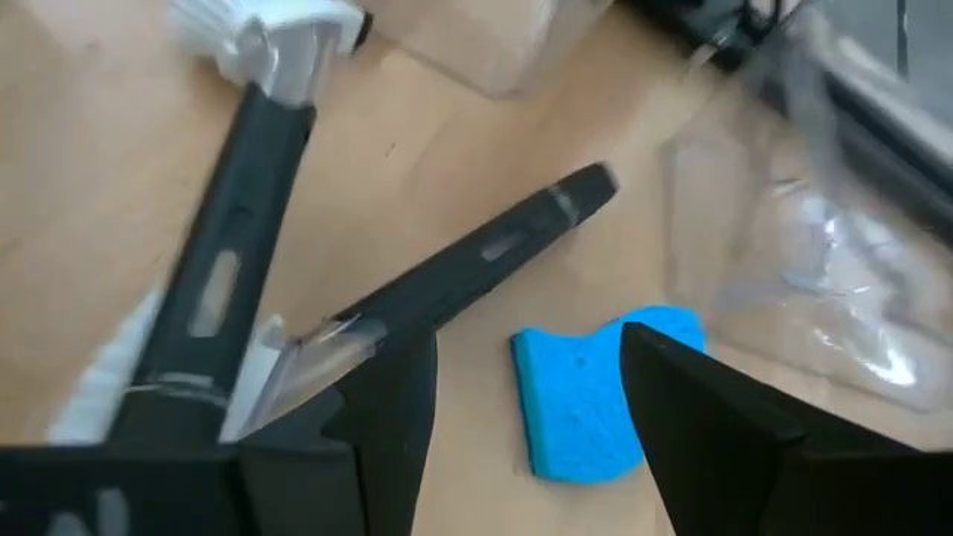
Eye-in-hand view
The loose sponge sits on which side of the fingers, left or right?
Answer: Right
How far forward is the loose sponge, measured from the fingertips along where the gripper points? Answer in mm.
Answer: Approx. 94 millimetres
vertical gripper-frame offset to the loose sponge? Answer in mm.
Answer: 85 millimetres down
